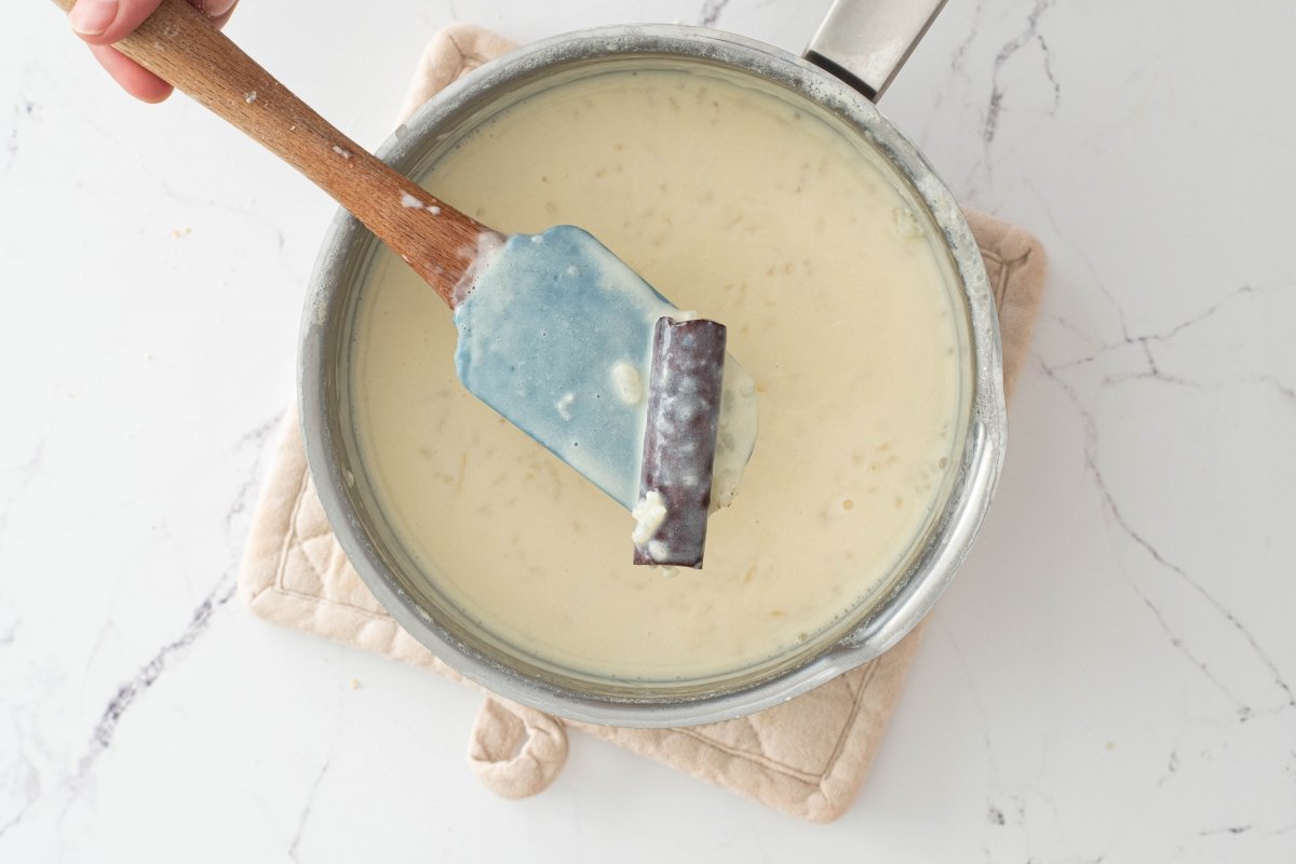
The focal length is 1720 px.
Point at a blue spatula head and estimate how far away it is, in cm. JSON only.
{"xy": [582, 358], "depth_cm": 43.2}
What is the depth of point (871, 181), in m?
0.45
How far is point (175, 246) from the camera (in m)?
0.52
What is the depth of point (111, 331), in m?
0.52
